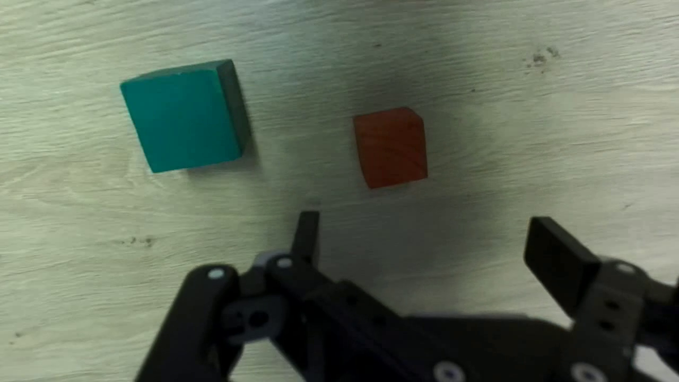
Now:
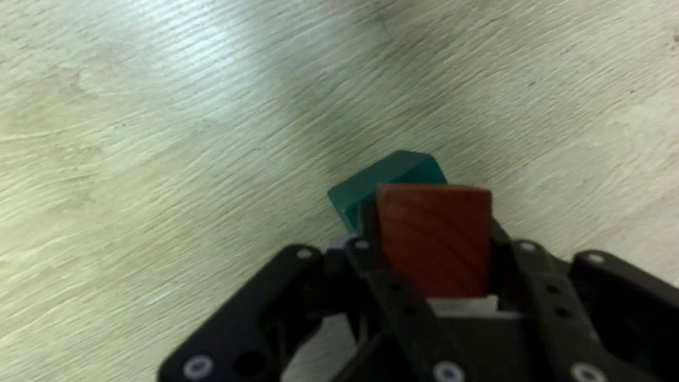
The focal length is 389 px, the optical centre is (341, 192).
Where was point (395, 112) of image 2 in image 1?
[236, 20]
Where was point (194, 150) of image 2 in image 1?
out of view
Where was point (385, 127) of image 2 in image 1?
[222, 31]
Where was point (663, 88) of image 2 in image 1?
[505, 99]
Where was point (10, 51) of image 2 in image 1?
out of view
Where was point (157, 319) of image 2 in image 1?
out of view
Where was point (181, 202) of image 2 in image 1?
[8, 24]
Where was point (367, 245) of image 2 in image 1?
on the gripper
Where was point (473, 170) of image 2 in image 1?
[298, 103]
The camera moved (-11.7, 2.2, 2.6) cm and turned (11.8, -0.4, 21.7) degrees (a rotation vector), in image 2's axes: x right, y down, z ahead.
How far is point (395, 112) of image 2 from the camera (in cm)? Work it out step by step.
Match in image 1: (236, 20)
Lens distortion: small
With the camera's turn undone = (236, 20) rotated by (-11.8, 0.4, -21.7) degrees = (206, 154)
Disparity in x = 206 - 395 = -189 px
Pixels from centre = 206 - 341 = -135 px
Depth = (focal length × move right - pixels from centre × move ahead) / disparity = (389 × (-11.7) - (-135) × 2.6) / (-189) = (-4551.3 - (-351)) / (-189) = -4200.3 / (-189) = 22.2 cm
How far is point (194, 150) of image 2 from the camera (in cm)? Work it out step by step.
Match in image 1: out of view, so can't triangulate
Estimated depth ≈ 20.4 cm
